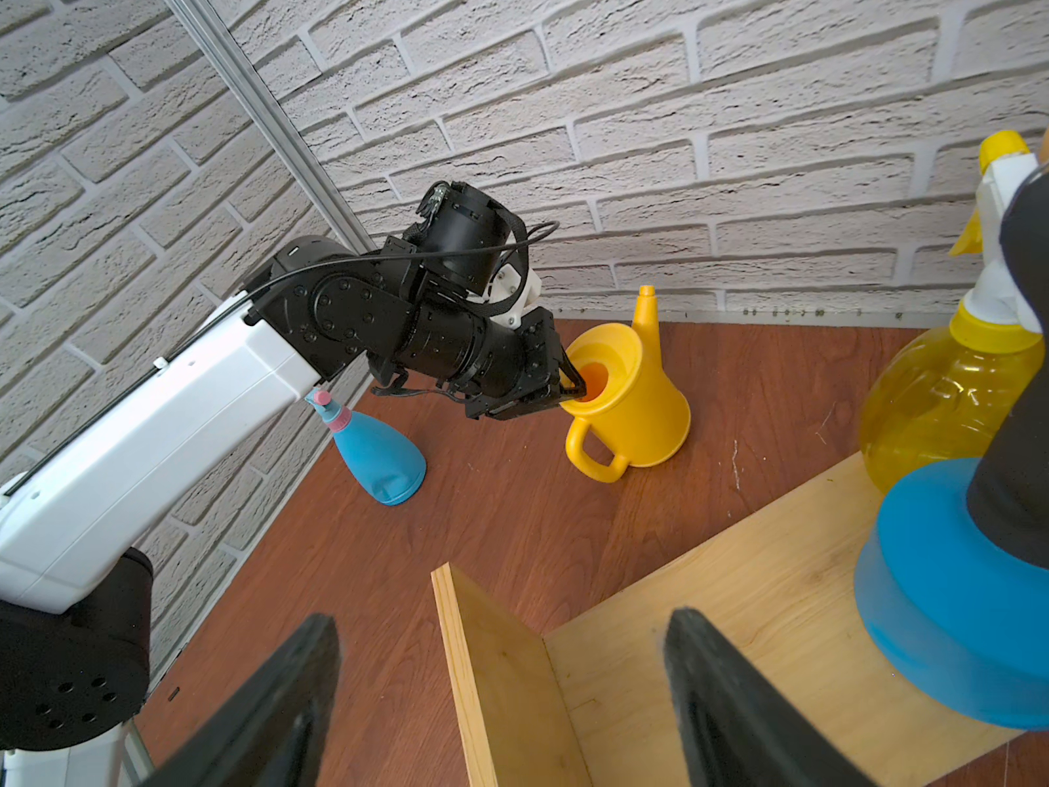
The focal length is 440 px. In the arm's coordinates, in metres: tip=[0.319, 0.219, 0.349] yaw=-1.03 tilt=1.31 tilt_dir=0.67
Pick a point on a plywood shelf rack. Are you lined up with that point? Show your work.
Plywood shelf rack: pixel (749, 612)
Spot straight below the gripper: below the picture
Offset right in the picture ≈ 0.061 m
Offset up in the picture ≈ 0.088 m
Picture right, in the arm's axes = (cos(yaw), sin(yaw)) = (cos(-1.03), sin(-1.03)) = (0.515, -0.857)
Picture up, in the arm's axes = (-sin(yaw), cos(yaw)) = (0.857, 0.515)
Move = offset right · picture right + offset up · picture up = 0.061 · (0.515, -0.857) + 0.088 · (0.857, 0.515) = (0.107, -0.007) m
New position = tip + move = (0.319, 0.219) + (0.107, -0.007) = (0.426, 0.212) m
Length of the move = √(0.107² + (-0.007)²) = 0.107 m
Lined up (within 0.02 m)? 0.107 ≥ 0.02, so no
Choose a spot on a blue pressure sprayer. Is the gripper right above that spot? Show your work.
Blue pressure sprayer: pixel (988, 648)
Spot straight below the gripper: below the picture
Offset right in the picture ≈ 0.136 m
Offset up in the picture ≈ 0.029 m
Picture right, in the arm's axes = (cos(yaw), sin(yaw)) = (cos(-1.03), sin(-1.03)) = (0.515, -0.857)
Picture up, in the arm's axes = (-sin(yaw), cos(yaw)) = (0.857, 0.515)
Move = offset right · picture right + offset up · picture up = 0.136 · (0.515, -0.857) + 0.029 · (0.857, 0.515) = (0.095, -0.102) m
New position = tip + move = (0.319, 0.219) + (0.095, -0.102) = (0.414, 0.117) m
Length of the move = √(0.095² + (-0.102)²) = 0.139 m
Lined up (within 0.02 m)? 0.139 ≥ 0.02, so no
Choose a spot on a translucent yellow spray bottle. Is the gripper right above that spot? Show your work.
Translucent yellow spray bottle: pixel (941, 403)
Spot straight below the gripper: below the picture
Offset right in the picture ≈ 0.187 m
Offset up in the picture ≈ 0.140 m
Picture right, in the arm's axes = (cos(yaw), sin(yaw)) = (cos(-1.03), sin(-1.03)) = (0.515, -0.857)
Picture up, in the arm's axes = (-sin(yaw), cos(yaw)) = (0.857, 0.515)
Move = offset right · picture right + offset up · picture up = 0.187 · (0.515, -0.857) + 0.140 · (0.857, 0.515) = (0.216, -0.088) m
New position = tip + move = (0.319, 0.219) + (0.216, -0.088) = (0.535, 0.131) m
Length of the move = √(0.216² + (-0.088)²) = 0.233 m
Lined up (within 0.02 m)? 0.233 ≥ 0.02, so no
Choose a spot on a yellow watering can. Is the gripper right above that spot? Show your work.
Yellow watering can: pixel (633, 408)
Spot straight below the gripper: below the picture
Offset right in the picture ≈ 0.023 m
Offset up in the picture ≈ 0.257 m
Picture right, in the arm's axes = (cos(yaw), sin(yaw)) = (cos(-1.03), sin(-1.03)) = (0.515, -0.857)
Picture up, in the arm's axes = (-sin(yaw), cos(yaw)) = (0.857, 0.515)
Move = offset right · picture right + offset up · picture up = 0.023 · (0.515, -0.857) + 0.257 · (0.857, 0.515) = (0.232, 0.113) m
New position = tip + move = (0.319, 0.219) + (0.232, 0.113) = (0.551, 0.332) m
Length of the move = √(0.232² + 0.113²) = 0.258 m
Lined up (within 0.02 m)? 0.258 ≥ 0.02, so no
